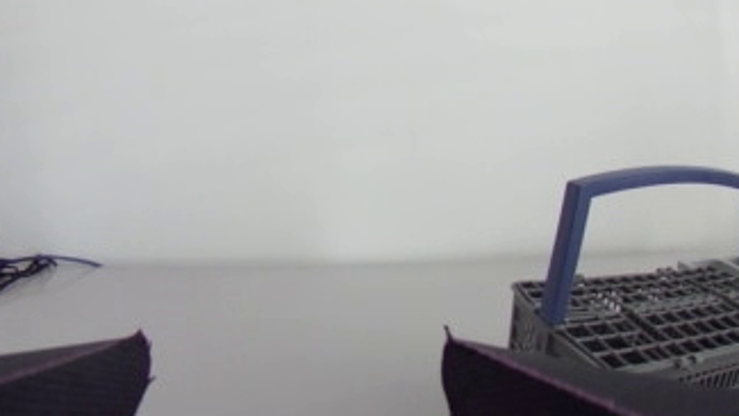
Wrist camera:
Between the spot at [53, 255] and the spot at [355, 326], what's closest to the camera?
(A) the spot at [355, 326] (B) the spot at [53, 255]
(A)
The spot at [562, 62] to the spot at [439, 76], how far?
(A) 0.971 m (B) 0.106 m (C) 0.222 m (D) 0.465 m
(C)
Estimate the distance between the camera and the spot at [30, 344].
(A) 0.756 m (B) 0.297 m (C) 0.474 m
(C)
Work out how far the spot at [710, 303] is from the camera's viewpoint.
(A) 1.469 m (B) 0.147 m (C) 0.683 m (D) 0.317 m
(D)
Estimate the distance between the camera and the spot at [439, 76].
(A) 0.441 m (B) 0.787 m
(B)
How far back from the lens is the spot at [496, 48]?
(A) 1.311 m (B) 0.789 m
(B)
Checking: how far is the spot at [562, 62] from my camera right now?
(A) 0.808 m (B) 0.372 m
(A)
